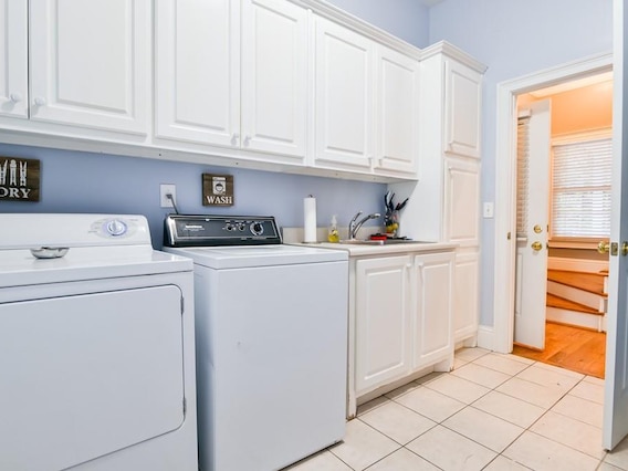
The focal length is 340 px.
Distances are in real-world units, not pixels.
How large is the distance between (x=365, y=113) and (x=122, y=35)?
4.67 ft

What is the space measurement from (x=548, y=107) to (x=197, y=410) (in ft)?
11.1

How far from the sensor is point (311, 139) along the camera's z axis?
6.48 feet

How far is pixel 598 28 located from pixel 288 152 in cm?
227

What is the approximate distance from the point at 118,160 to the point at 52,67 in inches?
18.5

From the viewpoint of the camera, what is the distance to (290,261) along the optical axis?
4.68 ft

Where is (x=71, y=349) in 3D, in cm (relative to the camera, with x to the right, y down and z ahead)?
(-69, 33, 95)

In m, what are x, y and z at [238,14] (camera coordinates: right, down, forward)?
(-0.37, -1.08, 1.66)

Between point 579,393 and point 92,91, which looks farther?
point 579,393

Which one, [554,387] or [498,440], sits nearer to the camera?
[498,440]

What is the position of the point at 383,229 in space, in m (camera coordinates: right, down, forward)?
(0.56, -0.05, 2.83)

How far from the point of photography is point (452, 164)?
2.64 m

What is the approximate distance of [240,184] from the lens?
6.66ft

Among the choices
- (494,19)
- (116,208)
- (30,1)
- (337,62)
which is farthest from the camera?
(494,19)

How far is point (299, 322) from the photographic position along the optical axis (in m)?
1.45

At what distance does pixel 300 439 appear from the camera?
1482 mm

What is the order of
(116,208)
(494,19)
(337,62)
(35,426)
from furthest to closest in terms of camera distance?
(494,19), (337,62), (116,208), (35,426)

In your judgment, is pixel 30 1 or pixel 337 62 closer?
pixel 30 1

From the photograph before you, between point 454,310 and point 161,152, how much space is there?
2.30 metres

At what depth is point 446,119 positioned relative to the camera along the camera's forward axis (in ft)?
8.41

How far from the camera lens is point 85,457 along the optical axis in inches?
38.7

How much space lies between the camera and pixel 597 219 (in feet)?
13.5

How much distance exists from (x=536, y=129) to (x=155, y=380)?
11.0ft
